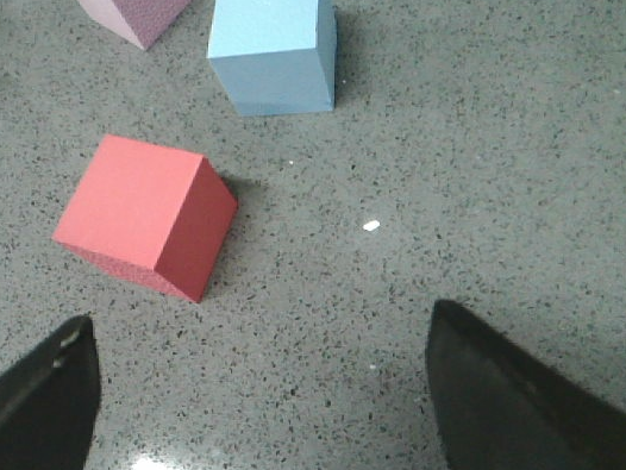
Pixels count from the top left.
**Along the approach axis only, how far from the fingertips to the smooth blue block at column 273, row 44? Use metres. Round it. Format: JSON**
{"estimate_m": 0.21}

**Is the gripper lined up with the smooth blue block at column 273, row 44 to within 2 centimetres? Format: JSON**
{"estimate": false}

